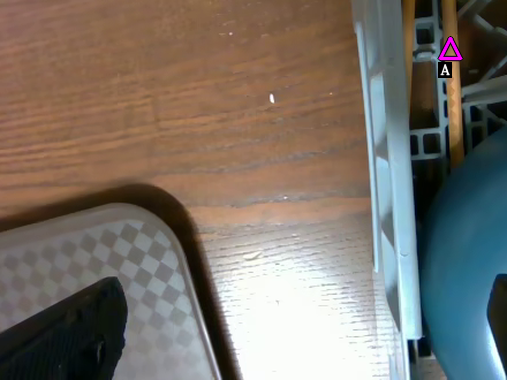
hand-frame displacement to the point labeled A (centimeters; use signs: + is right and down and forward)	[+8.7, -4.6, +15.4]
